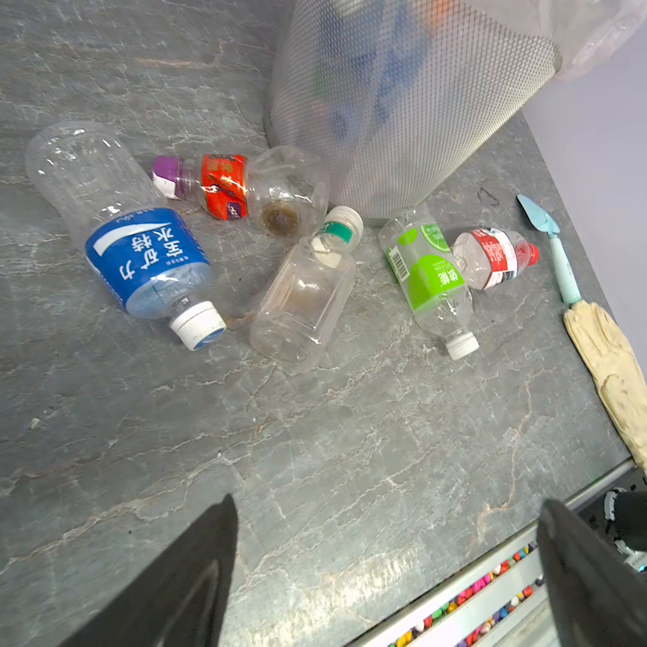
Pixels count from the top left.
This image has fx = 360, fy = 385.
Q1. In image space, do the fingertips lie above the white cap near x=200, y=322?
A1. No.

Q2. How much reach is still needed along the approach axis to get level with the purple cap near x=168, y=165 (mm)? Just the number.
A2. 264

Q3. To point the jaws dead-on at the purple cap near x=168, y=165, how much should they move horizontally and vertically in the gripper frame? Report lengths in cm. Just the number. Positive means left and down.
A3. [+17.0, -5.9]

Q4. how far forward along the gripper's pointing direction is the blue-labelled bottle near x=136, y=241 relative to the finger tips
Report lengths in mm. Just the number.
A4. 177

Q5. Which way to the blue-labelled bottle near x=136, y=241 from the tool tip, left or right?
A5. left

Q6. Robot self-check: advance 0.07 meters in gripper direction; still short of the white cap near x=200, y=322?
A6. Yes.

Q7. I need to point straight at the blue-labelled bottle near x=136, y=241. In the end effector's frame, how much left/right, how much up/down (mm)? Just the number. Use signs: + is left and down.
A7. [+157, -23]

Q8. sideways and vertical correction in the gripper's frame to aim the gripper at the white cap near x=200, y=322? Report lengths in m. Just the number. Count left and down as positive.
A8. [+0.123, +0.030]

